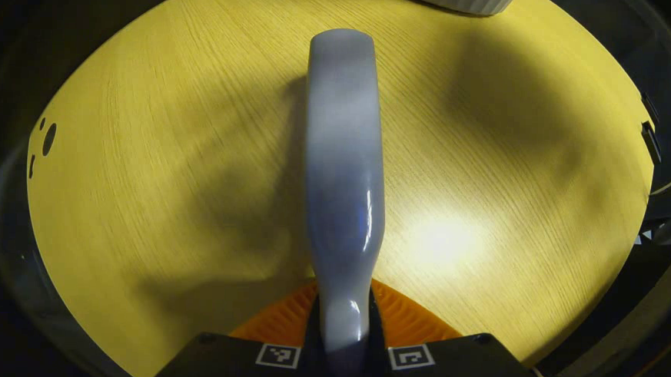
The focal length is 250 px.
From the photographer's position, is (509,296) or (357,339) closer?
(357,339)

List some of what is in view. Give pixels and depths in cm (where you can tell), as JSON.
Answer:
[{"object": "small broom", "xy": [343, 156]}, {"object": "table", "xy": [163, 186], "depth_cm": 14.5}]

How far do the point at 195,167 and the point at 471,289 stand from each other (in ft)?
0.715

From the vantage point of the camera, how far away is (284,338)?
0.079 metres

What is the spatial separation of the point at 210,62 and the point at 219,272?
17.8 cm

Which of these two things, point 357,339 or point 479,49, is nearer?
point 357,339

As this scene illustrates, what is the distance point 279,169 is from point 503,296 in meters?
0.204

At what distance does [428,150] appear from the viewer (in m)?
0.153

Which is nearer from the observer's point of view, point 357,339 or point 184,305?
point 357,339

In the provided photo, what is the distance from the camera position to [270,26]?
159 mm

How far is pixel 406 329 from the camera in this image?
8.3 cm

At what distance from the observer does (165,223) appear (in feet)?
0.470

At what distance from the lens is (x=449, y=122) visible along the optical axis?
15.5 centimetres

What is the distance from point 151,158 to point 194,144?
0.140 ft

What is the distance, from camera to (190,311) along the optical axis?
0.139 metres

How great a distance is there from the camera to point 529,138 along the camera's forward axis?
158 millimetres

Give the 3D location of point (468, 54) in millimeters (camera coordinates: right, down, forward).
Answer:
(117, -133, 163)

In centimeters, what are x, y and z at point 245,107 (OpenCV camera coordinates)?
(-6.2, -6.2, 15.2)
